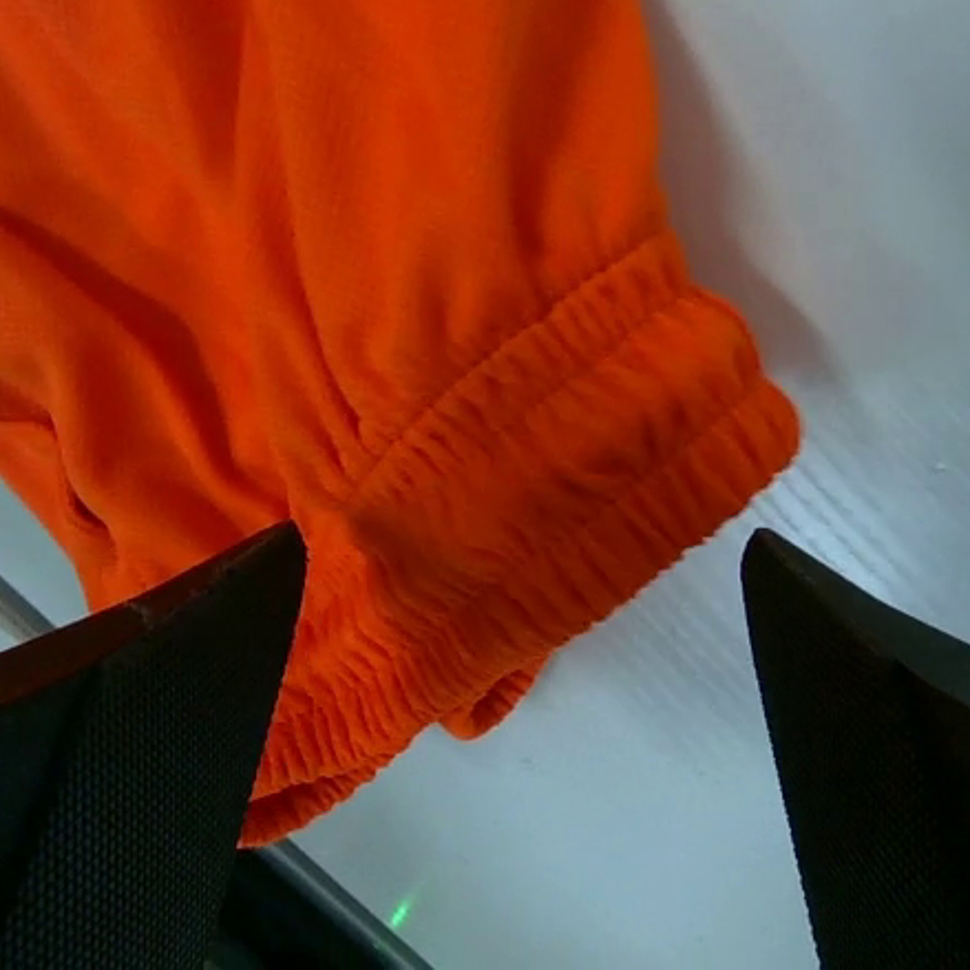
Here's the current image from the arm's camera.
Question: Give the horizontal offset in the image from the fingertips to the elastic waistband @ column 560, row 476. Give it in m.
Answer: Right: 0.007 meters

